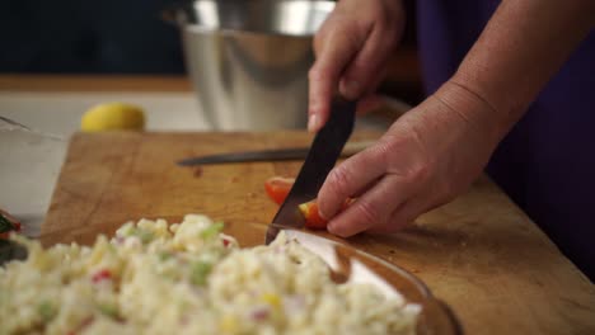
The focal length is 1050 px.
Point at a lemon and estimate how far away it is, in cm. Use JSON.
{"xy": [113, 118], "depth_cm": 122.5}
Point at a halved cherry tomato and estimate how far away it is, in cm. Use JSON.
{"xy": [315, 216], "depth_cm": 93.3}
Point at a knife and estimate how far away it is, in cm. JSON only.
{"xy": [267, 154], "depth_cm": 110.0}
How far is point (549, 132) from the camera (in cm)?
103.6
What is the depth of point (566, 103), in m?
1.014
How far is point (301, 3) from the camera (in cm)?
135.1
